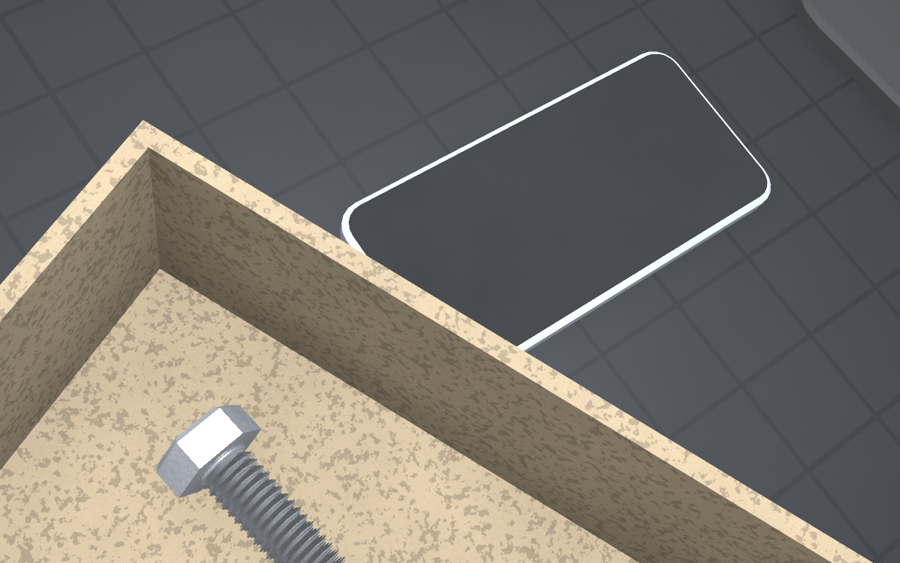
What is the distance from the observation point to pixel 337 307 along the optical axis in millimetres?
295

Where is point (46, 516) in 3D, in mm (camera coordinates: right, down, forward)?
(-109, 63, 305)

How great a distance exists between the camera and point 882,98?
16.47 inches

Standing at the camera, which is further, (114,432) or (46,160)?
(46,160)

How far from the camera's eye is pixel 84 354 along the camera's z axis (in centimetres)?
31.8

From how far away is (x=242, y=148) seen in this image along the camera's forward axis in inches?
14.35

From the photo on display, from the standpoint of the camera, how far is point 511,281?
1.164ft

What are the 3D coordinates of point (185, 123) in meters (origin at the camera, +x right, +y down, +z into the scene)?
(-0.085, -0.051, 0.364)

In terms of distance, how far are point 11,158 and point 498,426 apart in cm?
17.3

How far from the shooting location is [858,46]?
42.0cm

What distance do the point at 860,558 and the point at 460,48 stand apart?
217 mm

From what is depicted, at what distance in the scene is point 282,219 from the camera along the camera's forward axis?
0.899ft

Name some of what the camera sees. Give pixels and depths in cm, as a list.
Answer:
- phone [565,202]: 37.0 cm

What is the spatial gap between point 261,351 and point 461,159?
0.301 ft

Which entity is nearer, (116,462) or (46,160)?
(116,462)

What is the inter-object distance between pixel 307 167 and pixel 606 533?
148 mm

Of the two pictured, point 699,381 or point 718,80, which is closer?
point 699,381

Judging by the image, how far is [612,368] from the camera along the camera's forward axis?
35.9 cm
